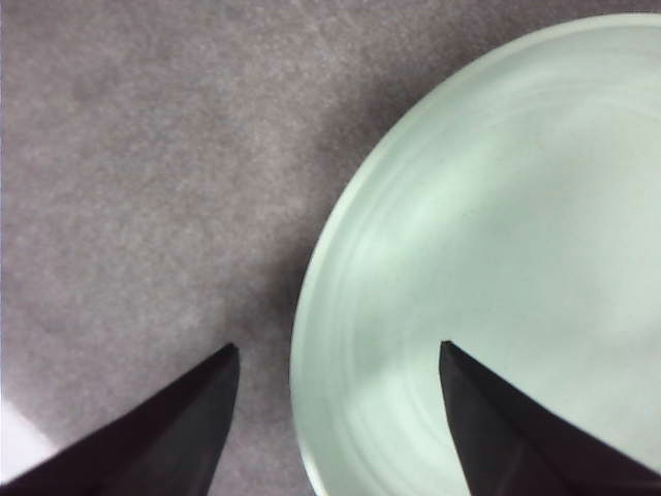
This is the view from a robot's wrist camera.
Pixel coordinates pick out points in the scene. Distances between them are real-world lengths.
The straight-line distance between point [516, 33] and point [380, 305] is 10 centimetres.
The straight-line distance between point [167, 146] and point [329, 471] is 11 centimetres.
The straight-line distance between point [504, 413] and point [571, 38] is 10 centimetres.
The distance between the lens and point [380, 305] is 15 centimetres.
